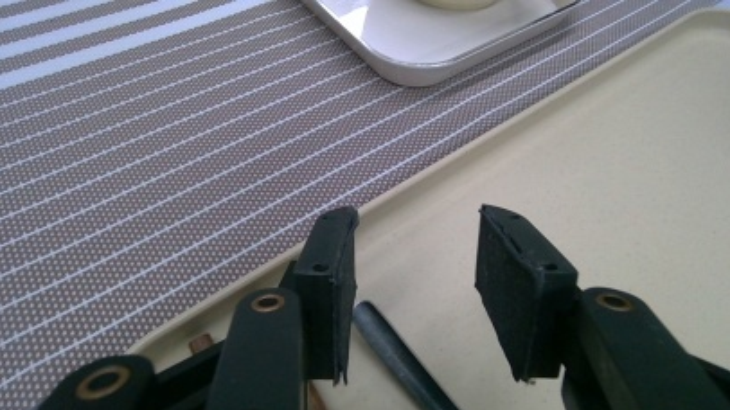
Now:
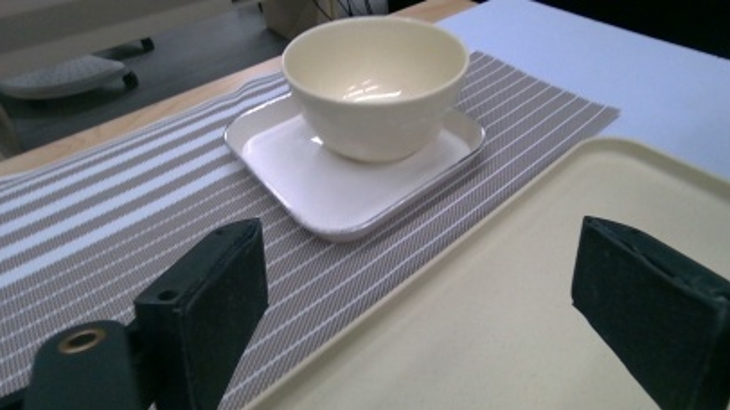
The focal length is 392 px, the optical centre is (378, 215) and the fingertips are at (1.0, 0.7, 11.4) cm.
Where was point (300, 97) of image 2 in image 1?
out of view
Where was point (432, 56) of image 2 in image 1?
out of view
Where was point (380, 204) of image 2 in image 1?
[454, 49]
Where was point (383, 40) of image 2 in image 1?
out of view
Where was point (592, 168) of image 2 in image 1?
[698, 46]
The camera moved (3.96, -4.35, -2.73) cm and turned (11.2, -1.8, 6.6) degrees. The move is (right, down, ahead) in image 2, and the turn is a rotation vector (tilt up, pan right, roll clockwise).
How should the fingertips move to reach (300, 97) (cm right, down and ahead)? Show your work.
In image 1: out of view, so can't triangulate
Estimated depth ~ 23.1 cm
Right of the camera = (x - centre x) * depth / focal length = (300 - 378) * 23.1 / 392 = -4.6 cm
Down from the camera = (y - centre y) * depth / focal length = (97 - 215) * 23.1 / 392 = -7.0 cm
Offset = (right, down, depth) - fingertips = (-4.6, -7.0, 23.1) - (1.0, 0.7, 11.4) = (-5.6, -7.7, 11.7) cm
Between the fingers? no
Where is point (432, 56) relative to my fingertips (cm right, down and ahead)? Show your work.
In image 1: out of view, so can't triangulate
Estimated depth ~ 28.6 cm
Right of the camera = (x - centre x) * depth / focal length = (432 - 378) * 28.6 / 392 = 3.9 cm
Down from the camera = (y - centre y) * depth / focal length = (56 - 215) * 28.6 / 392 = -11.6 cm
Offset = (right, down, depth) - fingertips = (3.9, -11.6, 28.6) - (1.0, 0.7, 11.4) = (2.9, -12.3, 17.2) cm
Between the fingers? no
